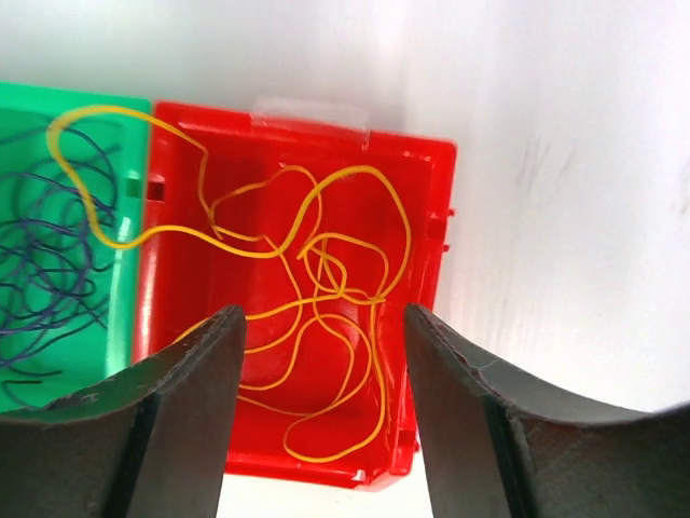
- Please tell me the depth of the surface at (174, 108) as seen from the camera. In centimetres, please.
- 17.7cm
- Give me the range from the camera to the surface at (458, 498). In centimetres, please.
- 9.0cm
- Estimate how far from the lens the surface at (243, 280) is. In centimetres, please.
- 26.0cm
- Measure how far the surface at (174, 108) and the surface at (458, 498) are from each other. In centimetres, please.
- 16.2cm
